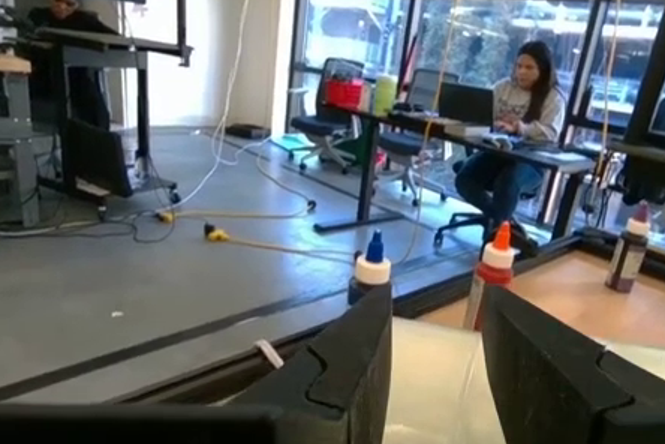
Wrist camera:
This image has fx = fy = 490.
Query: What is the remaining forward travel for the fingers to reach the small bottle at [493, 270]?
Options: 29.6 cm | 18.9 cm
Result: 29.6 cm
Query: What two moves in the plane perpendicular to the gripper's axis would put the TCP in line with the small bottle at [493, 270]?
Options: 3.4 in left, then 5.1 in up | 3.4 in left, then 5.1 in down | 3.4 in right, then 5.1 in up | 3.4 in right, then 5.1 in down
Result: 3.4 in right, then 5.1 in down
